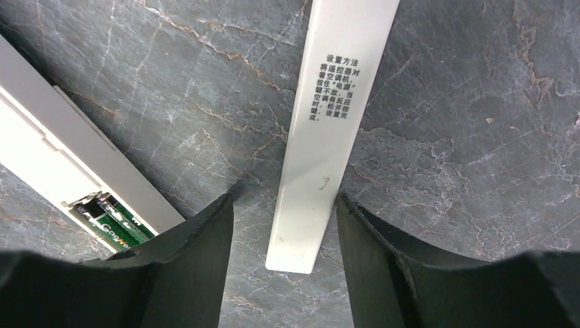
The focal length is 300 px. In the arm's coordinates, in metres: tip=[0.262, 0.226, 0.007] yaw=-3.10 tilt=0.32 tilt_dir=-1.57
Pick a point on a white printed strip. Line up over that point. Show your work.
White printed strip: at (349, 25)
Going straight down, the gripper lands at: (285, 198)
Gap right in the picture ≈ 0.022 m
Gap up in the picture ≈ 0.080 m
Picture right, in the arm's axes = (cos(yaw), sin(yaw)) = (cos(-3.10), sin(-3.10)) = (-0.999, -0.042)
Picture up, in the arm's axes = (-sin(yaw), cos(yaw)) = (0.042, -0.999)
Move = gap right · picture right + gap up · picture up = 0.022 · (-0.999, -0.042) + 0.080 · (0.042, -0.999) = (-0.019, -0.081) m
Goal = tip + move = (0.262, 0.226) + (-0.019, -0.081) = (0.243, 0.145) m
Length of the move = √((-0.019)² + (-0.081)²) = 0.083 m
Already lined up (within 0.02 m)? 0.083 ≥ 0.02, so no
